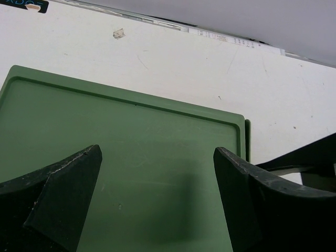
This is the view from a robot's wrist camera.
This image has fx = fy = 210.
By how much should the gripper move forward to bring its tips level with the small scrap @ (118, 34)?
Roughly 14.5 in.
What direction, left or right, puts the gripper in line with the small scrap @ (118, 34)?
The small scrap @ (118, 34)? left.
